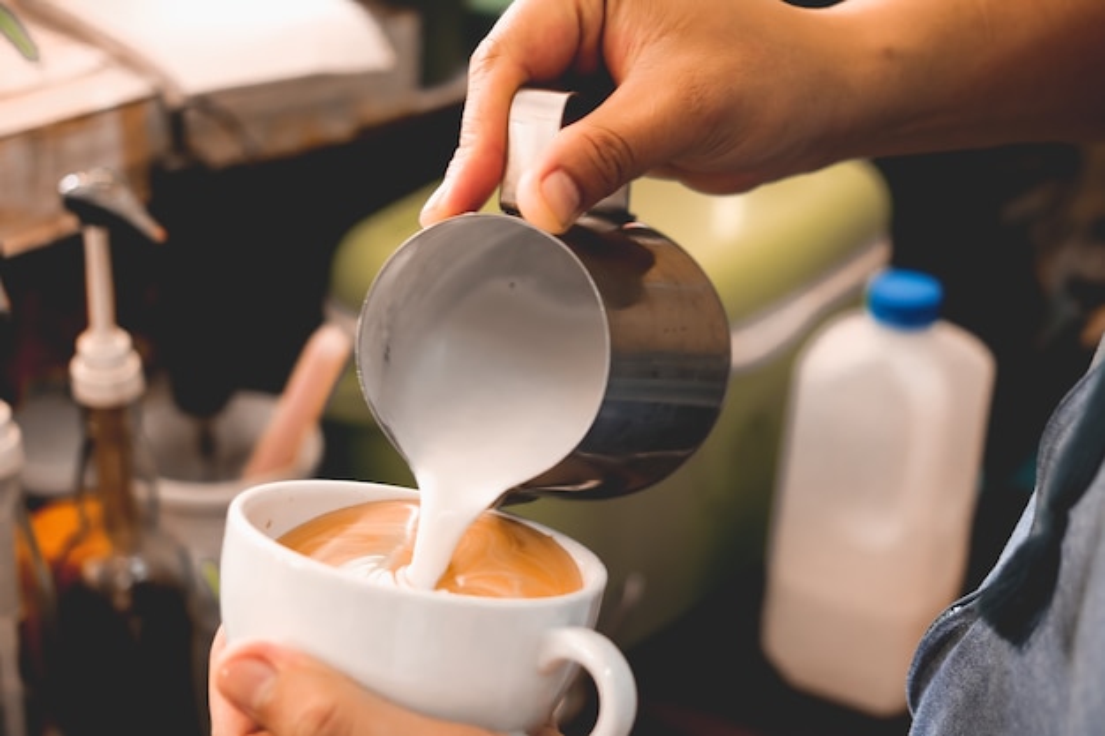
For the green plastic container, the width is 0.297 metres.
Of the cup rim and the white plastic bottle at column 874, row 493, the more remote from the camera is the white plastic bottle.
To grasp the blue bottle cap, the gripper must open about 0.037 metres.
